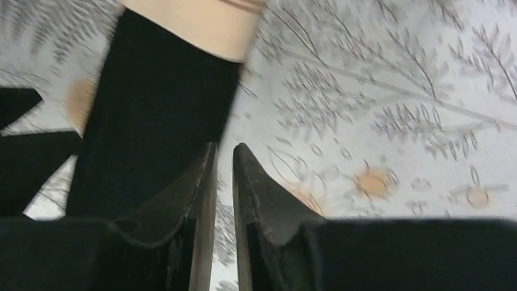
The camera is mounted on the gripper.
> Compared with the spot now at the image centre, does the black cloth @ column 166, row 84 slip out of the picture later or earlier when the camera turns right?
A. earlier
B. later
A.
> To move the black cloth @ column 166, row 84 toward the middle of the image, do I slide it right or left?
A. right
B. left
A.
